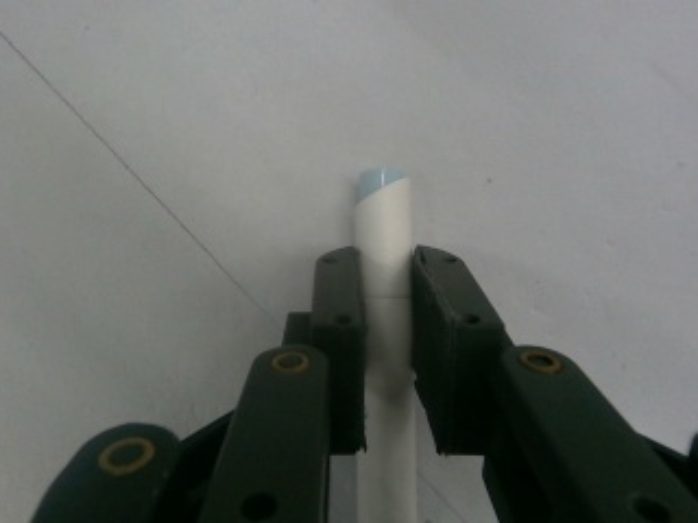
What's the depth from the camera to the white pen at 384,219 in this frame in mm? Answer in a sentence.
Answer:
That's 93 mm.
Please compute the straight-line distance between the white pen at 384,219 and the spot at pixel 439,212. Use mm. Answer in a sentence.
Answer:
I get 24 mm.
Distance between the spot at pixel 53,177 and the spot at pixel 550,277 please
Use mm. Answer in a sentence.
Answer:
The distance is about 121 mm.
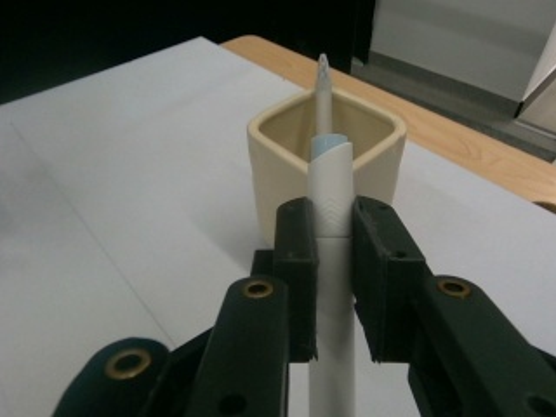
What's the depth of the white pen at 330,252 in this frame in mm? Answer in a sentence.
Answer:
That's 97 mm.
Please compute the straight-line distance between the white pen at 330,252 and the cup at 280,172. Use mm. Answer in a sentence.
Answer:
I get 129 mm.
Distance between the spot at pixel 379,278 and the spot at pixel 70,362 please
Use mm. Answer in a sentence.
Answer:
The distance is about 247 mm.
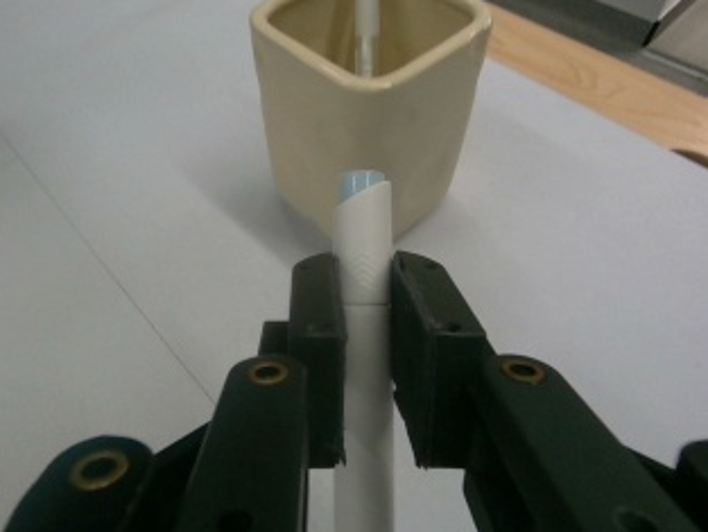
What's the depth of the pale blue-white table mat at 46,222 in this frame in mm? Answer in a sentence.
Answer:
That's 271 mm.
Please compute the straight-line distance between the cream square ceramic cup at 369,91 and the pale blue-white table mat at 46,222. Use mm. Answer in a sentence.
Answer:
I get 211 mm.
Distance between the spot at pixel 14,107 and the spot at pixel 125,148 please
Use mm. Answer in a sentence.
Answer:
The distance is about 100 mm.
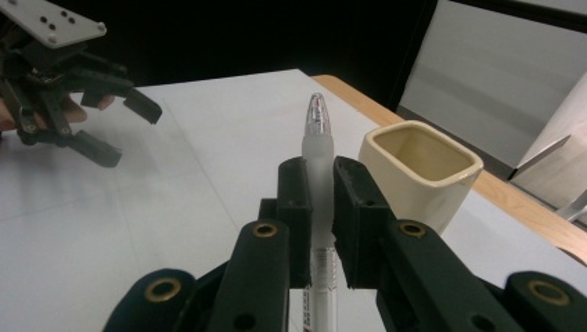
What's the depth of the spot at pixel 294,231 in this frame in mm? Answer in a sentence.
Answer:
That's 77 mm.
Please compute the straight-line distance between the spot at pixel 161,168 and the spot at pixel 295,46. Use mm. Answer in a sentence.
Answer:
I get 1047 mm.
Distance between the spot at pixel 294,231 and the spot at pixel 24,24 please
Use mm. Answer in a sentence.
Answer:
The distance is about 306 mm.
